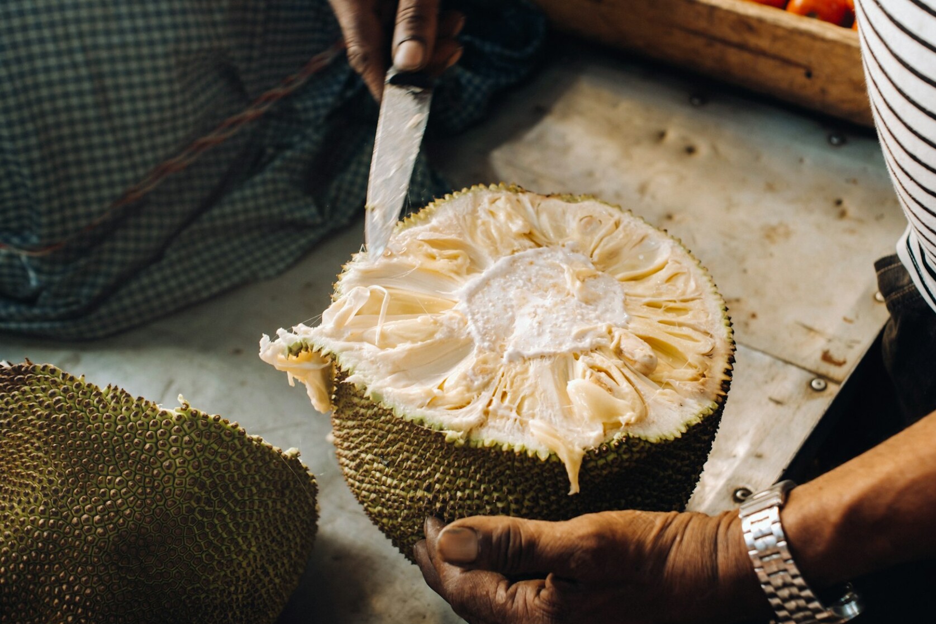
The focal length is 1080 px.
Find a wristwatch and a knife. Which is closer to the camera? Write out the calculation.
Wristwatch: pixel (785, 572), depth ≈ 47.3 cm
Knife: pixel (395, 154), depth ≈ 59.4 cm
Comparison: 47.3 < 59.4
Closer to the camera: wristwatch
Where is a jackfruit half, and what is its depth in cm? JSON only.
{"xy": [518, 363], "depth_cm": 54.9}
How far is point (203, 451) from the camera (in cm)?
54.5
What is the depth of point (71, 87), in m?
0.775
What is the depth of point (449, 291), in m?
0.583
